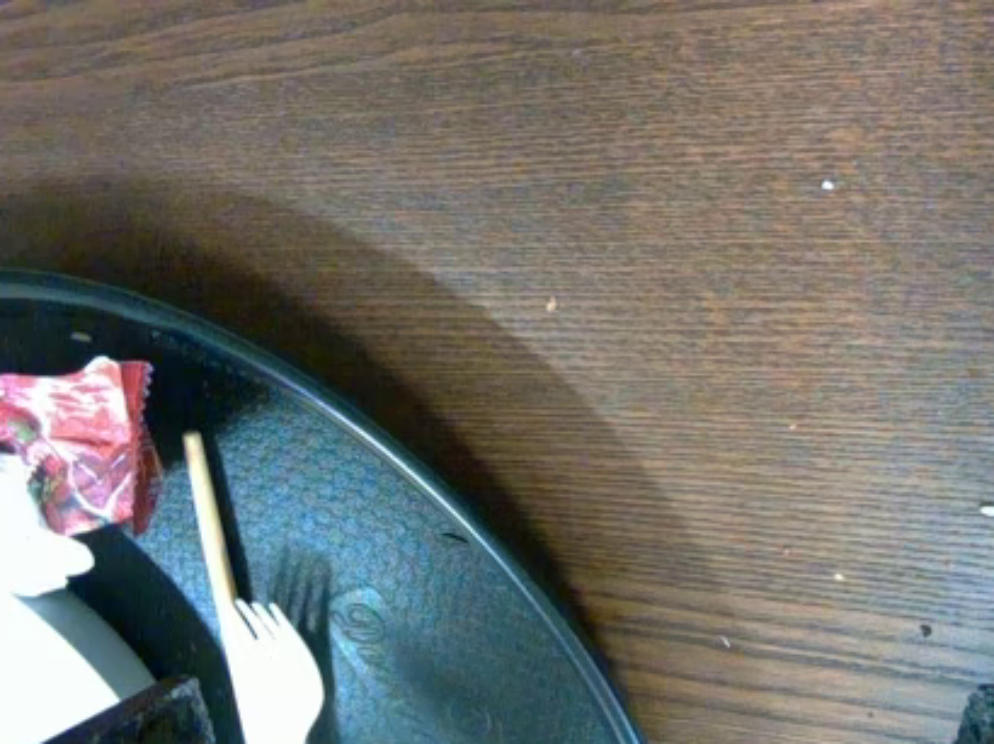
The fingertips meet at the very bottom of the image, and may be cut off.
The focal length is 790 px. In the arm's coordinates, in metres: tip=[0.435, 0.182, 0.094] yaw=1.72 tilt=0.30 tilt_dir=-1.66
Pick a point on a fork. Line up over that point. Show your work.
Fork: pixel (275, 670)
Where the gripper would land: (709, 436)
Error right in the picture ≈ -0.133 m
Error up in the picture ≈ -0.093 m
Picture right, in the arm's axes = (cos(yaw), sin(yaw)) = (cos(1.72), sin(1.72)) = (-0.149, 0.989)
Picture up, in the arm's axes = (-sin(yaw), cos(yaw)) = (-0.989, -0.149)
Move = error right × picture right + error up × picture up = -0.133 × (-0.149, 0.989) + (-0.093) × (-0.989, -0.149) = (0.112, -0.118) m
New position = tip + move = (0.435, 0.182) + (0.112, -0.118) = (0.547, 0.064) m
Distance to move = √(0.112² + (-0.118)²) = 0.163 m
Lined up before moving (within 0.02 m)? 0.163 ≥ 0.02, so no
